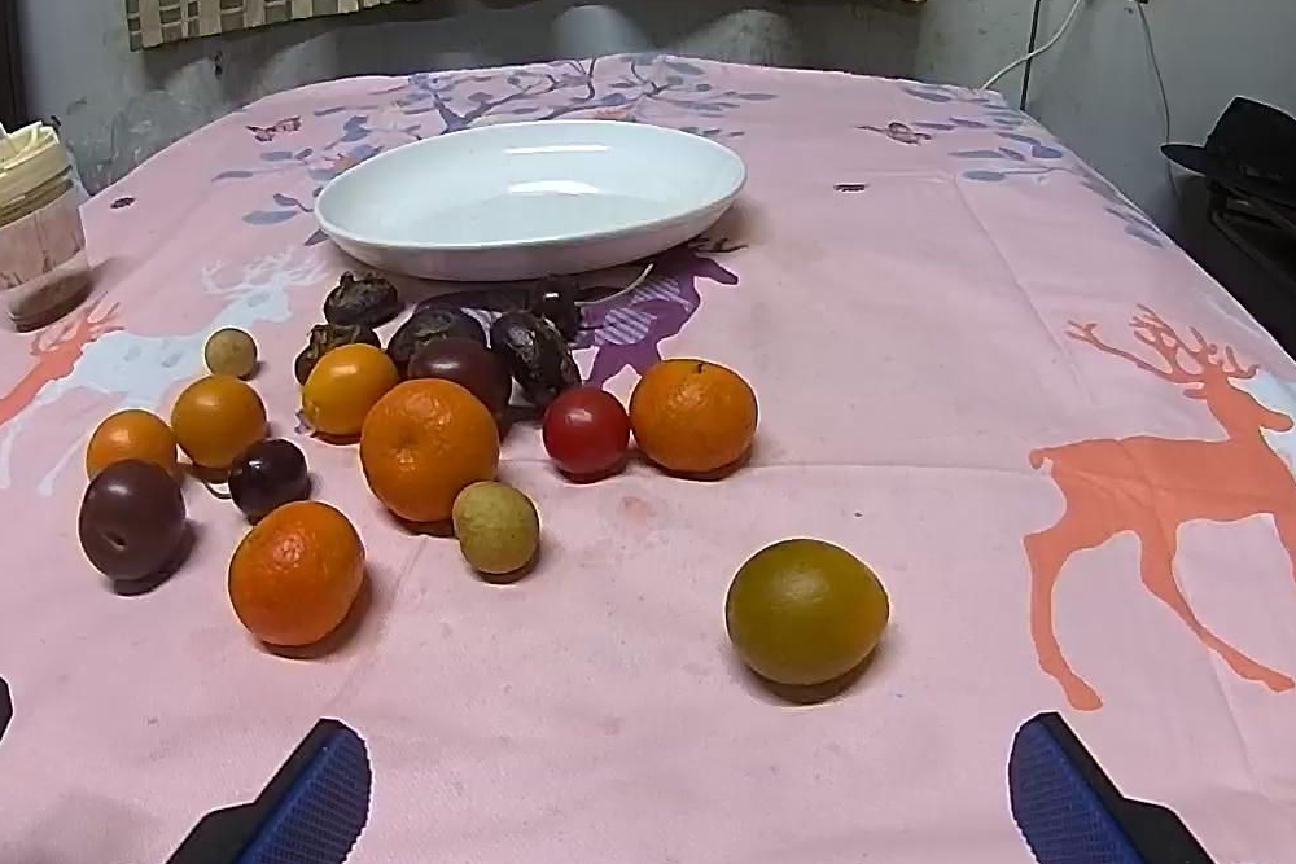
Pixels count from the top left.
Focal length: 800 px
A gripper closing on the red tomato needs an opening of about 29 millimeters.
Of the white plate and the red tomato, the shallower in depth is the red tomato.
